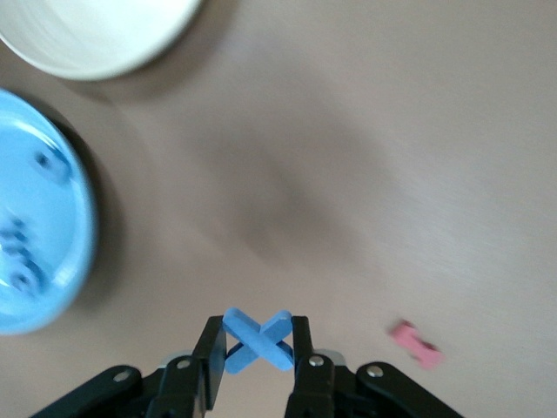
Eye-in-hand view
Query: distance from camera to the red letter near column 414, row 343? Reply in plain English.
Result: 0.23 m, roughly.
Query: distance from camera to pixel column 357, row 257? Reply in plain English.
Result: 0.24 m, roughly.
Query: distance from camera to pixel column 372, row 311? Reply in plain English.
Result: 0.24 m, roughly.
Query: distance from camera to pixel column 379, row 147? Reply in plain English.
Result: 0.23 m, roughly.
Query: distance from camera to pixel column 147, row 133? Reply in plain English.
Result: 0.26 m, roughly.
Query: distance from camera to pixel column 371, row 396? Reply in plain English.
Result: 0.10 m, roughly.
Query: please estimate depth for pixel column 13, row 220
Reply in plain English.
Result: 0.29 m, roughly.
